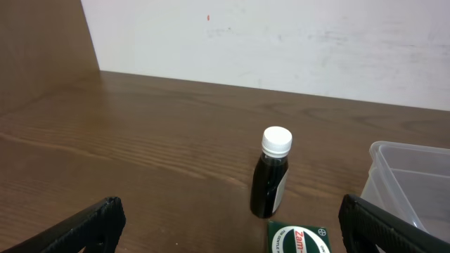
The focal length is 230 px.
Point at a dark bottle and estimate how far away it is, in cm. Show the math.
Location: (271, 169)
Endpoints: (254, 168), (286, 175)
Apparent span = sqrt((286 - 254)^2 + (175 - 168)^2) = 33 px
Real span: about 3.5 cm
Depth = focal length * real span / apparent span = 230 * 3.5 / 33 = 24.4 cm
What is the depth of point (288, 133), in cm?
23.6
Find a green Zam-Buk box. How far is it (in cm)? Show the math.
Location: (291, 239)
Endpoints: (268, 236), (327, 236)
Apparent span = 327 - 268 = 59 px
Real span: about 6.0 cm
Depth = focal length * real span / apparent span = 230 * 6.0 / 59 = 23.4 cm
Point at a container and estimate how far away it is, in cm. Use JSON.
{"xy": [422, 168], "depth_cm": 25.0}
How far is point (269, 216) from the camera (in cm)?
27.5
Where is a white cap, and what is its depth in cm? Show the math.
Location: (277, 136)
Endpoints: (276, 126), (276, 157)
Apparent span = 157 - 126 = 31 px
Real span: about 3.2 cm
Depth = focal length * real span / apparent span = 230 * 3.2 / 31 = 23.7 cm
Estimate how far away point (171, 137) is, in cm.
41.3
